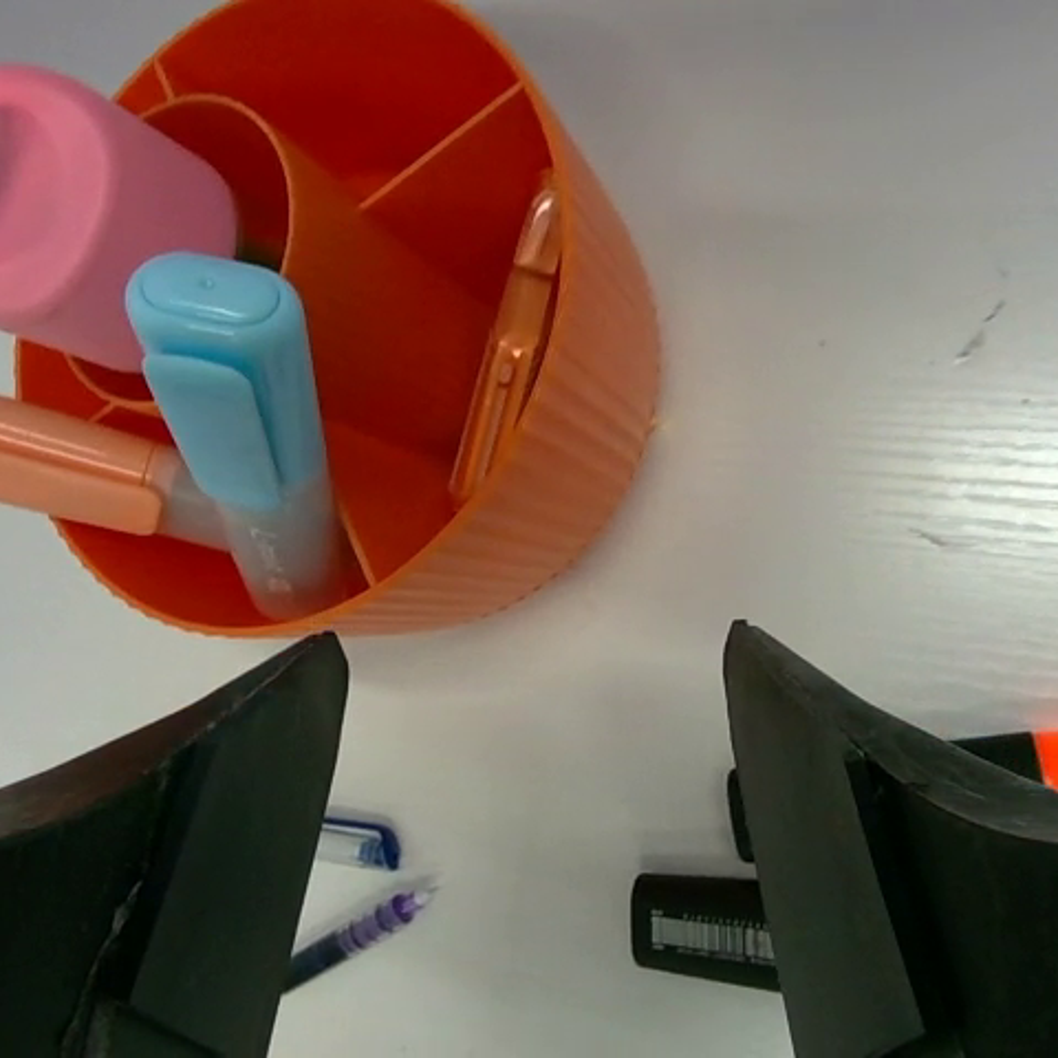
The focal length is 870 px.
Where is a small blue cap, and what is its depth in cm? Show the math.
Position in the image: (219, 325)
Edges: (158, 398), (309, 357)
Span in the image = sqrt((309 - 158)**2 + (398 - 357)**2) = 156 px
Actual span ~ 2.2 cm
Distance from the camera = focal length * actual span / span in the image = 870 * 2.2 / 156 = 12.3 cm
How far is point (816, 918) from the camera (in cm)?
9.5
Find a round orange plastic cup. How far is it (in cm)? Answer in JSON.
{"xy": [415, 98], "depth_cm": 21.3}
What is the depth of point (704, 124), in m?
0.257
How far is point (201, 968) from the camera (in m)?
0.090
